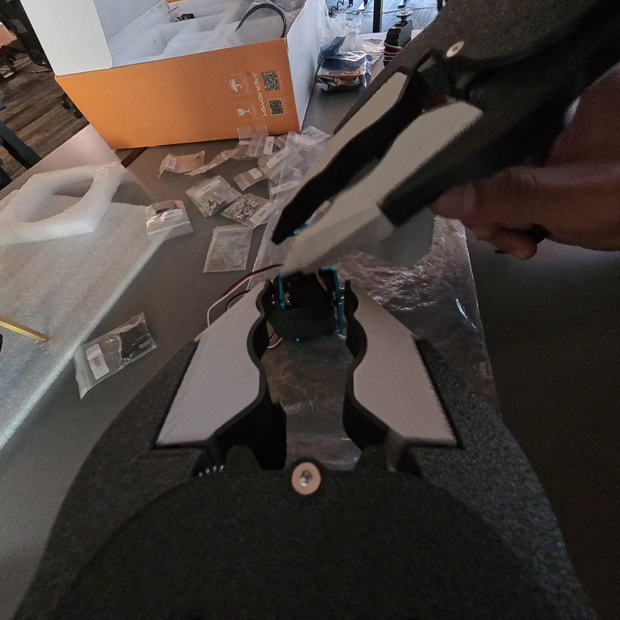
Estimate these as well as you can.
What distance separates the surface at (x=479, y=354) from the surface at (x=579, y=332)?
6.3 centimeters
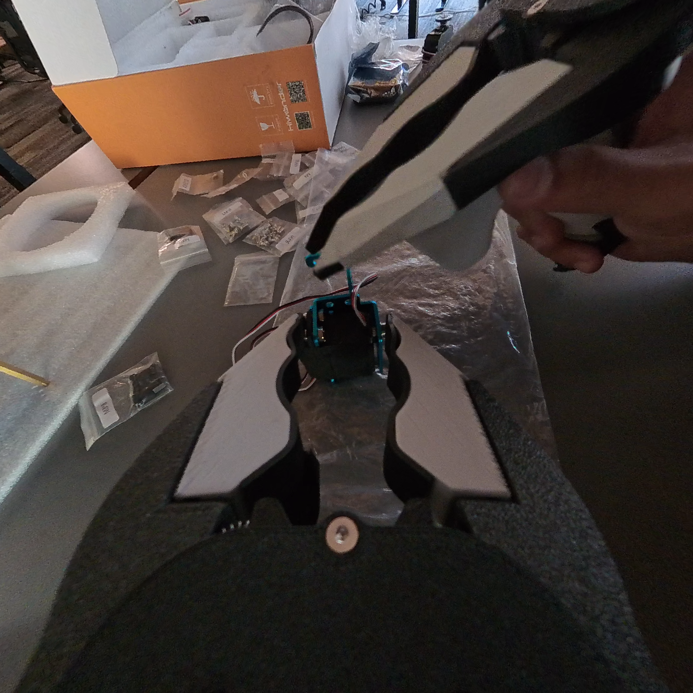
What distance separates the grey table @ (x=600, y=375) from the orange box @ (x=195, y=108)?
43.0 centimeters
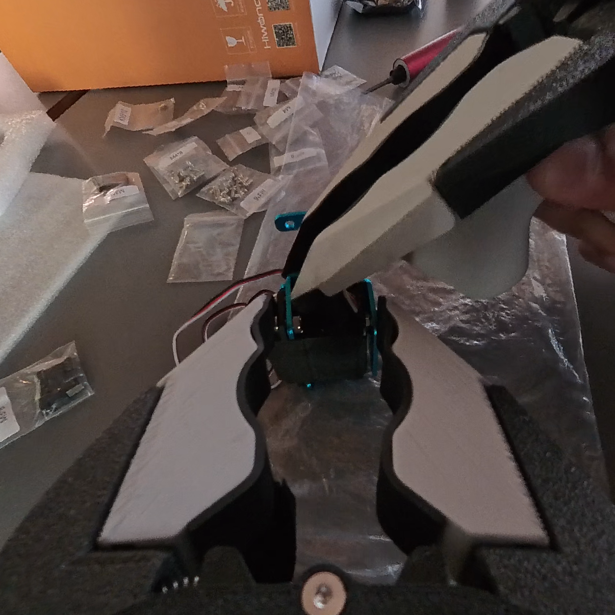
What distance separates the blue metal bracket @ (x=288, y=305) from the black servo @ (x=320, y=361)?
2.7 centimeters
